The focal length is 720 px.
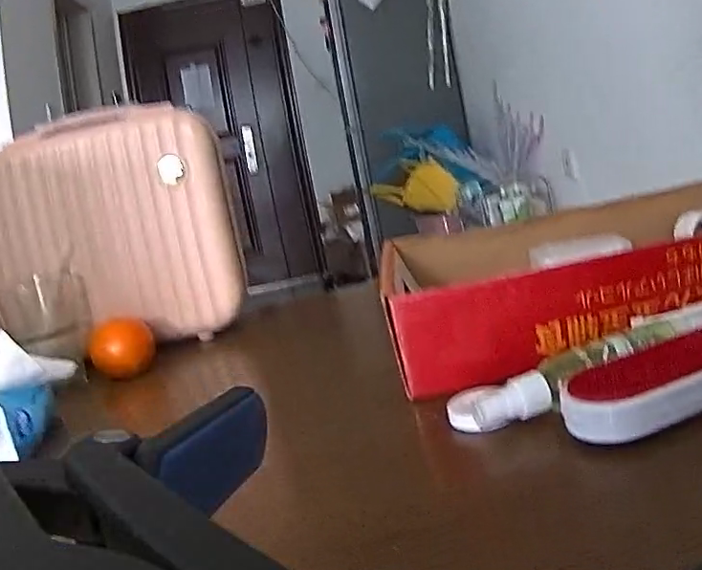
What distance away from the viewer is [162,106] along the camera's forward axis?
71.8 cm

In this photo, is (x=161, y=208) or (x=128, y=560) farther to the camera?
(x=161, y=208)

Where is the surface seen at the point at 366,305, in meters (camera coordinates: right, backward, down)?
(0.016, -0.750, 0.021)

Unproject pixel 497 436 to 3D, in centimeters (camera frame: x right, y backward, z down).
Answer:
(7.8, -37.8, 8.3)

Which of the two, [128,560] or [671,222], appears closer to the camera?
[128,560]

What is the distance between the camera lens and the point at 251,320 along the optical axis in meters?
0.795

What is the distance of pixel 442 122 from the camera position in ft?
10.912

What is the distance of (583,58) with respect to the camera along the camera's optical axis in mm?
1848

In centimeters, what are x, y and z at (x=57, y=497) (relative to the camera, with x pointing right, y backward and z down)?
(-4.1, -9.0, 2.9)

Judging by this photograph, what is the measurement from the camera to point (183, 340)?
76.1 cm

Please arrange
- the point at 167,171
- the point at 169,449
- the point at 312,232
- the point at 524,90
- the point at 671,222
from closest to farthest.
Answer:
the point at 169,449 → the point at 671,222 → the point at 167,171 → the point at 524,90 → the point at 312,232

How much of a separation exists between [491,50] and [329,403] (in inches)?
97.96

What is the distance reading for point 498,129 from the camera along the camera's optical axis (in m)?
2.859

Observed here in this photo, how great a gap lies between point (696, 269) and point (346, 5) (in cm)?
306.9

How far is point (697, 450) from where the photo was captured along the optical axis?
0.992 feet

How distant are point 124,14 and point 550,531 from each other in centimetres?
521.3

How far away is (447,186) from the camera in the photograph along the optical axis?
288.1cm

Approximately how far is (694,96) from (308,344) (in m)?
1.106

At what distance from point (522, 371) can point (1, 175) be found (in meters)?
0.552

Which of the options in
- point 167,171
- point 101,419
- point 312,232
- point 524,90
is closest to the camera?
point 101,419

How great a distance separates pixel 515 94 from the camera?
2.525m

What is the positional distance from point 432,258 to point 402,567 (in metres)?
0.412
